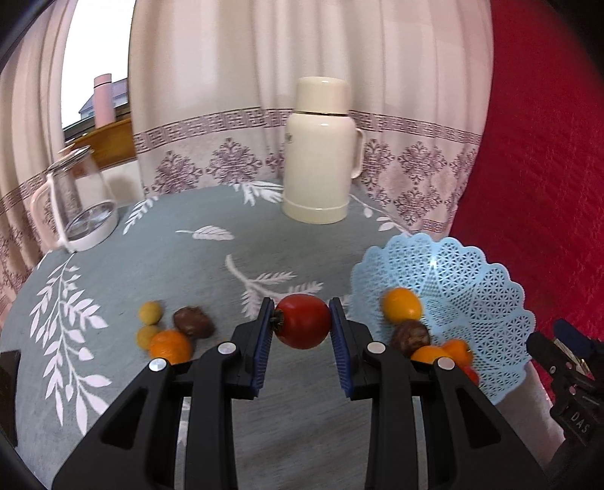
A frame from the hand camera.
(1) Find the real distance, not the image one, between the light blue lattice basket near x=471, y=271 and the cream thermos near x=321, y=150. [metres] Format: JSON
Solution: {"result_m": 0.276}
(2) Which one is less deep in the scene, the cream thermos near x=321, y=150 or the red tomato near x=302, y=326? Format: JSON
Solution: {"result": "red tomato"}
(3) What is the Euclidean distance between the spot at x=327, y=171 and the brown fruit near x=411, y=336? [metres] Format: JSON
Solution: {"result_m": 0.271}
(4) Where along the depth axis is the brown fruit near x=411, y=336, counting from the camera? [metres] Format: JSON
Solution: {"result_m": 0.176}
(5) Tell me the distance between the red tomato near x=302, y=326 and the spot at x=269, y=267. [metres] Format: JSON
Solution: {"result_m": 0.196}
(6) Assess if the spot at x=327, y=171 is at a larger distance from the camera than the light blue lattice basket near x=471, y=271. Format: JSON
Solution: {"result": true}
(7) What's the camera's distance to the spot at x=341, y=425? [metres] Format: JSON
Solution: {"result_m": 0.141}
